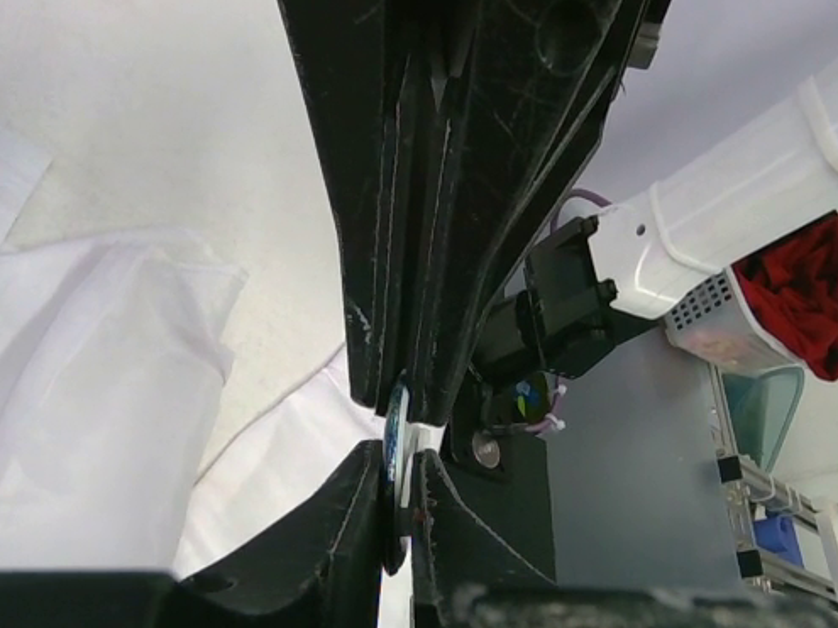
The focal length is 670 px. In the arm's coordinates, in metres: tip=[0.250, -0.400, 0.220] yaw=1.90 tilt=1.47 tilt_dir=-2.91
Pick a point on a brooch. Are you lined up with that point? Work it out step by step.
Brooch: pixel (395, 452)
Spot straight below the gripper: (87, 598)
Gap right in the image ≈ -0.012 m, ignoring height (the point only appears right of the landing spot because of the viewpoint)
Gap up in the image ≈ -0.007 m, ignoring height (the point only appears above the landing spot because of the viewpoint)
Image right, in the arm's axes = (cos(yaw), sin(yaw)) = (cos(1.90), sin(1.90)) = (-0.323, 0.946)
Image up, in the arm's axes = (-sin(yaw), cos(yaw)) = (-0.946, -0.323)
Move = gap right × image right + gap up × image up = -0.012 × (-0.323, 0.946) + (-0.007) × (-0.946, -0.323) = (0.010, -0.009) m
Goal = tip + move = (0.250, -0.400) + (0.010, -0.009) = (0.260, -0.409) m
Length of the move = √(0.010² + (-0.009)²) = 0.013 m
Lined up (within 0.02 m)? 0.013 < 0.02, so yes
